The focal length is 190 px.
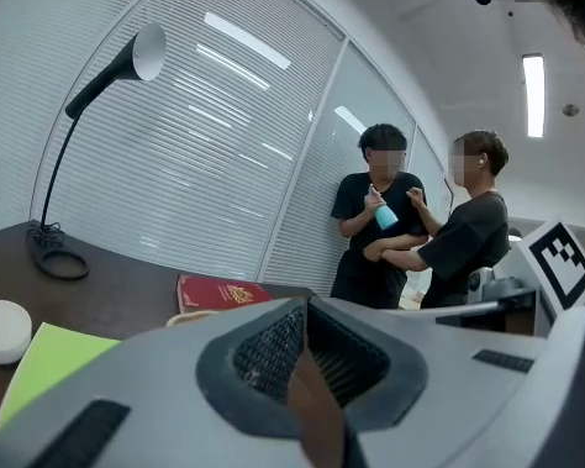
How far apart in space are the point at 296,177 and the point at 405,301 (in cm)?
114.3

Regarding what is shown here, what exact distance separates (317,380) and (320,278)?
825 mm

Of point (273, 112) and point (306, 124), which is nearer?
point (273, 112)

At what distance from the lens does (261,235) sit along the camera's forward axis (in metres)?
0.895

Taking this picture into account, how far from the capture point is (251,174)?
798 millimetres

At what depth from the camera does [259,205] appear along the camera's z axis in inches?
33.65

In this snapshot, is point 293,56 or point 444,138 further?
point 444,138

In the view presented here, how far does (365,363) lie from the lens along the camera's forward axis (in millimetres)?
68

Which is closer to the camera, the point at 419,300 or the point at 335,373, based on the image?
the point at 335,373

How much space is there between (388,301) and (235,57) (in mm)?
1474

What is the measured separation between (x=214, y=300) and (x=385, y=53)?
2.103 meters

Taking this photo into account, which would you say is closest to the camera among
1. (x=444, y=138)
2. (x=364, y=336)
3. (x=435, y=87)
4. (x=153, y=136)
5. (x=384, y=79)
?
(x=364, y=336)

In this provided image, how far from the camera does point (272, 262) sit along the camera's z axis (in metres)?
0.958

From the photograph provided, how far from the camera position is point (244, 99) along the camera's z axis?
0.688 meters

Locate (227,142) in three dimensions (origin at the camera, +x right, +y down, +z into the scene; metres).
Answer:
(-0.280, -0.380, 0.711)

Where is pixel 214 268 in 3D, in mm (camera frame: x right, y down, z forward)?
(-350, 159, 812)

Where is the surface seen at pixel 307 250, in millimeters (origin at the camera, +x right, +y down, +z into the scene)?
(87, 92, 1058)

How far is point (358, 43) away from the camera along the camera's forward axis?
0.866 meters

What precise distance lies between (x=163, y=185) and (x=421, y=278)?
9.776 ft

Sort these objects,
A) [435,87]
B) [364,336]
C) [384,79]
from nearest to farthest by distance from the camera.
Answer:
[364,336] → [384,79] → [435,87]

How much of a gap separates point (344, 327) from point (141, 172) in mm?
817

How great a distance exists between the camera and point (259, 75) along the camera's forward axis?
68.3 centimetres

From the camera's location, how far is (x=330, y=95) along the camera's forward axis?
0.894 m
